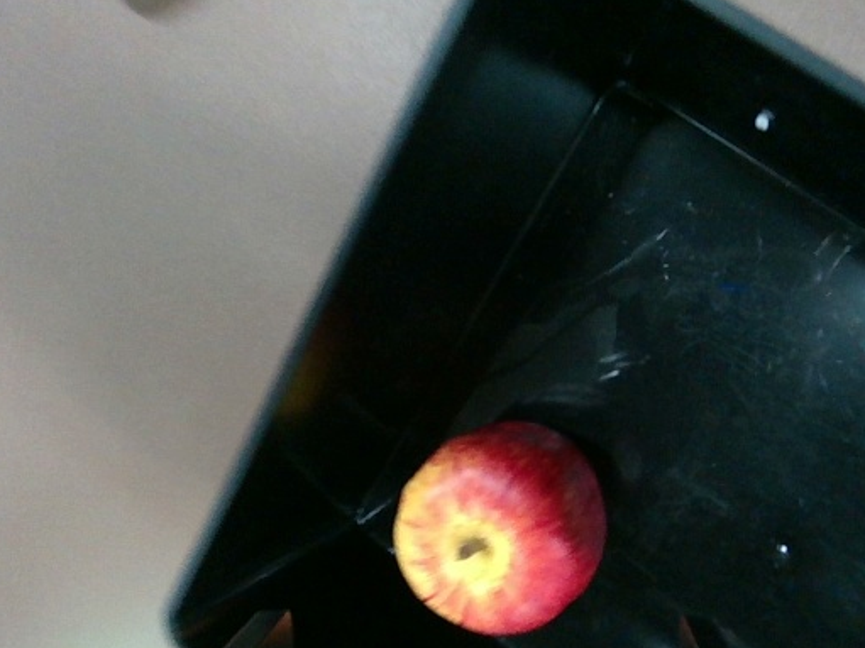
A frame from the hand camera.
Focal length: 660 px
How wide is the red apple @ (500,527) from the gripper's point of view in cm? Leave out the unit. 7.5
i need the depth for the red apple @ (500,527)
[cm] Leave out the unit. 20.8
